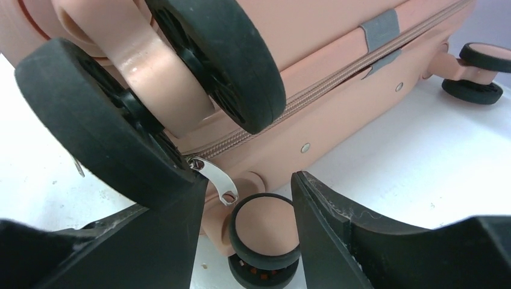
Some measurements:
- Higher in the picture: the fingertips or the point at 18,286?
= The fingertips.
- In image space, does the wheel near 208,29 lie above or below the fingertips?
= Above.
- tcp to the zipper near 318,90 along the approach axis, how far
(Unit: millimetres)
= 57
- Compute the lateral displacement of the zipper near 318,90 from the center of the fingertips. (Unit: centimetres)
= 5 right
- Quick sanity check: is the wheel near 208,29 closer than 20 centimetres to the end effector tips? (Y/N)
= Y.
